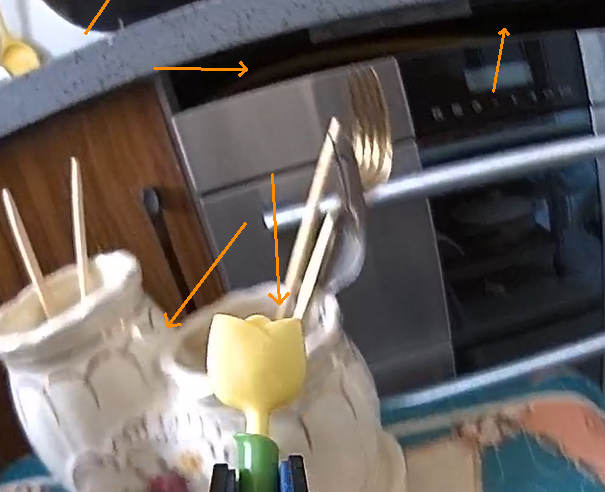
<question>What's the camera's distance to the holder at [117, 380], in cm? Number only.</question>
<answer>21.8</answer>
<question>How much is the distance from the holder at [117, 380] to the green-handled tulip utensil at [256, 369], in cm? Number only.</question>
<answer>11.7</answer>
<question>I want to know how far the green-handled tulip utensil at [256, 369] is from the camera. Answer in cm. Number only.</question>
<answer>12.6</answer>
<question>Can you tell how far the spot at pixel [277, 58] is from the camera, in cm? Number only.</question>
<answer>50.2</answer>
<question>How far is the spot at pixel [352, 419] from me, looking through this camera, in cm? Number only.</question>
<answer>21.9</answer>
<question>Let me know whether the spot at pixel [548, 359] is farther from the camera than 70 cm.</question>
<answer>No</answer>
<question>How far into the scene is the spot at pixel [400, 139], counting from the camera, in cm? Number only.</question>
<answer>48.1</answer>
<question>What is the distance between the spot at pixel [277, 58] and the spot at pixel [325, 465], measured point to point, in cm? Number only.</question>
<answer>39.6</answer>
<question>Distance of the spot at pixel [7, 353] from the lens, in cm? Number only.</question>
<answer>20.8</answer>
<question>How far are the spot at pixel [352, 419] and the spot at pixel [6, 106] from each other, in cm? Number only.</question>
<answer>38.2</answer>
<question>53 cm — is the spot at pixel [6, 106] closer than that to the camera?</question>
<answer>Yes</answer>
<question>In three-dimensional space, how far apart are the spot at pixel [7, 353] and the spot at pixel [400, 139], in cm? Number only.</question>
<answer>37.3</answer>
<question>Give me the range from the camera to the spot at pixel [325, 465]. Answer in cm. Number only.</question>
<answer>21.1</answer>
